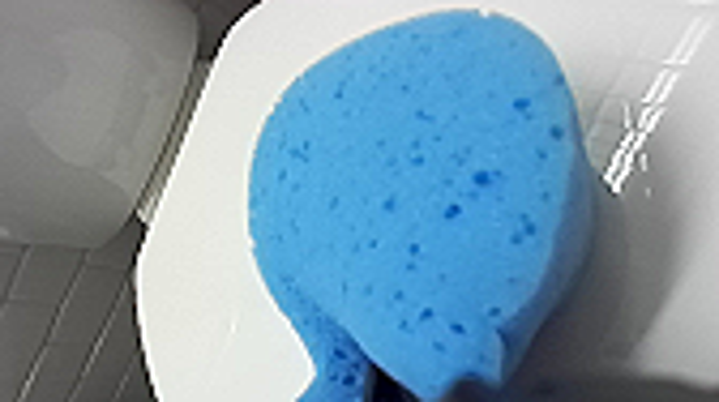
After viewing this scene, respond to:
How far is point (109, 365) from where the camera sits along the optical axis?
2.405 ft

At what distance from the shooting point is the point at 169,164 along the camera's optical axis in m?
0.46

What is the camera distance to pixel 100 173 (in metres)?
0.41

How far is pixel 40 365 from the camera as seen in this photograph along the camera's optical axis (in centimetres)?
64.4

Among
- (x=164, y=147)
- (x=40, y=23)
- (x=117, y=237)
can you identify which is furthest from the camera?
(x=117, y=237)

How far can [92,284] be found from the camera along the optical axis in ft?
2.12

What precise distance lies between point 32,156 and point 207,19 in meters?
0.36

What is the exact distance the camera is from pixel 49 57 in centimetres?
33.9

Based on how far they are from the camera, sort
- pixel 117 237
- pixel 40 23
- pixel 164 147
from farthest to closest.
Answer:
pixel 117 237, pixel 164 147, pixel 40 23

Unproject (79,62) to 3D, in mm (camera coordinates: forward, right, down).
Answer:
(353, -257, -136)

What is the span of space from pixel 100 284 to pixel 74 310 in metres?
0.06

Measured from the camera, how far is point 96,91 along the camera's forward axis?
371 millimetres

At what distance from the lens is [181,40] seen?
1.404 feet

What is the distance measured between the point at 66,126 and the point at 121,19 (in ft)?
0.40

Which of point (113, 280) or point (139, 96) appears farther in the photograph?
point (113, 280)

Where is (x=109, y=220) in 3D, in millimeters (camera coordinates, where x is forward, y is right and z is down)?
(460, -297, 20)

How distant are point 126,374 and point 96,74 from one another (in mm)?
661

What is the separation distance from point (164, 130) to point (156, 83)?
0.05 m

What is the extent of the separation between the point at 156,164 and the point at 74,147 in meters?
0.09

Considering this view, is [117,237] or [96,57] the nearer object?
[96,57]

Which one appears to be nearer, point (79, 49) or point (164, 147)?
point (79, 49)

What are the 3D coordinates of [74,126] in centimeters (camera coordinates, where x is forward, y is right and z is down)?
(37.3, -27.5, -7.9)

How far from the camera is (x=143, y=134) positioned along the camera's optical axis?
1.389 feet
